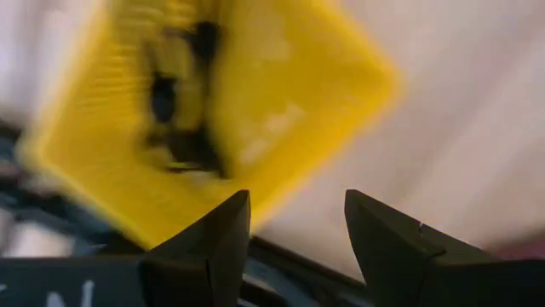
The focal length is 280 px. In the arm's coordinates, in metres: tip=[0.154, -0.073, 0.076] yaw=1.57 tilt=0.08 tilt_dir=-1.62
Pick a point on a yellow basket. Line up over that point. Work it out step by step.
Yellow basket: at (305, 80)
Spot straight below the gripper: (300, 181)
Error right in the picture ≈ 0.002 m
Error up in the picture ≈ 0.041 m
Picture right, in the arm's axes = (cos(yaw), sin(yaw)) = (cos(1.57), sin(1.57)) = (0.001, 1.000)
Picture up, in the arm's axes = (-sin(yaw), cos(yaw)) = (-1.000, 0.001)
Move = error right * picture right + error up * picture up = 0.002 * (0.001, 1.000) + 0.041 * (-1.000, 0.001) = (-0.041, 0.002) m
New position = tip + move = (0.154, -0.073) + (-0.041, 0.002) = (0.113, -0.071) m
Length of the move = sqrt((-0.041)^2 + 0.002^2) = 0.041 m
Lined up before moving (within 0.02 m)? 0.041 >= 0.02, so no
